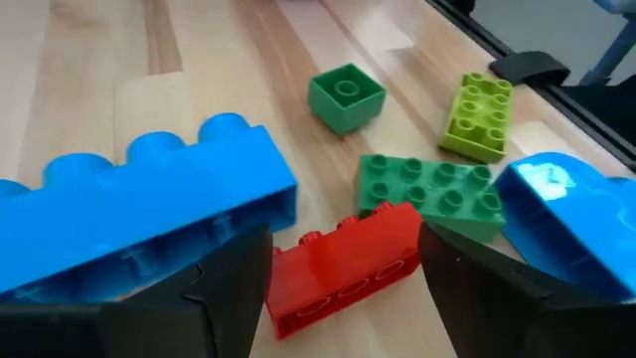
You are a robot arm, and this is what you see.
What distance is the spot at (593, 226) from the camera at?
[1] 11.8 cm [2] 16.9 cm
1
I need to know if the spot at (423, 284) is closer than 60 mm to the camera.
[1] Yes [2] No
2
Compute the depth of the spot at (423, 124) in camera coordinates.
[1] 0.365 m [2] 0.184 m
2
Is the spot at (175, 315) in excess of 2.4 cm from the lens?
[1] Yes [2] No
1
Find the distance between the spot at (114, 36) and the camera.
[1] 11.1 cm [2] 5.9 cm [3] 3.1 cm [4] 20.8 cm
4
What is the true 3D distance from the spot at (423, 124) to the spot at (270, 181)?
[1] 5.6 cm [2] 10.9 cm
2
